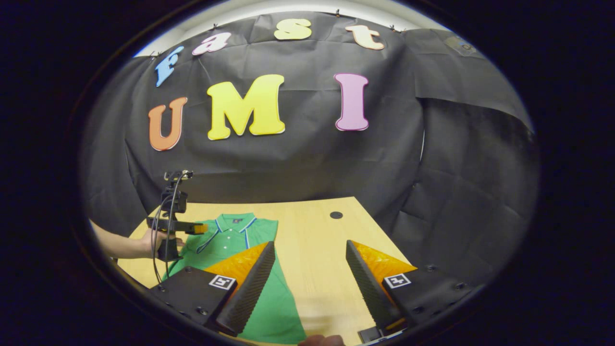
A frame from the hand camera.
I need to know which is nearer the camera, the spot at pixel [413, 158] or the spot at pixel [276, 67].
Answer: That's the spot at pixel [276, 67].
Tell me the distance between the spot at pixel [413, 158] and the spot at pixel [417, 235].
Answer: Looks like 49.4 cm.
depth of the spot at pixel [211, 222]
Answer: The camera is 52.8 cm from the spot at pixel [211, 222].
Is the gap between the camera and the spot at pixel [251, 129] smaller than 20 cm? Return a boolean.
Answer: false
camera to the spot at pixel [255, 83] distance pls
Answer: Estimated at 50.9 cm.
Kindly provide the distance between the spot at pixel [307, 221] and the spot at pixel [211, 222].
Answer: Around 41.0 cm.
